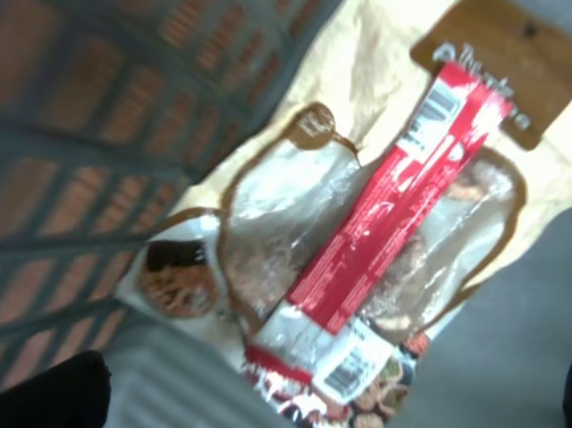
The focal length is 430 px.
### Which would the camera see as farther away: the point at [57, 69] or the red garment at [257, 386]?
red garment not visible

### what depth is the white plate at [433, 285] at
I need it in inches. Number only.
not visible

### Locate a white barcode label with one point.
[355, 371]

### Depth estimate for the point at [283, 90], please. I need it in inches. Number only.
7.9

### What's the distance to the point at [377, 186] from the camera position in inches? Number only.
7.2

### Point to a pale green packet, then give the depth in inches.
not in frame

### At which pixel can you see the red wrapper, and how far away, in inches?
[394, 208], 7.1 in

